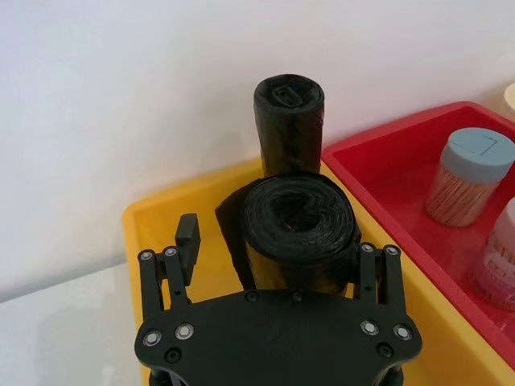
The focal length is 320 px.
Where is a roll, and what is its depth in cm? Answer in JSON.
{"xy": [288, 100], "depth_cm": 19.8}
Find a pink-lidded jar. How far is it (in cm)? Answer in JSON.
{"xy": [492, 273], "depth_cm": 23.8}
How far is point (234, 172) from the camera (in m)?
0.303
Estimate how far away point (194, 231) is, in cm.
16.6
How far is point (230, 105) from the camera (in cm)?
26.8
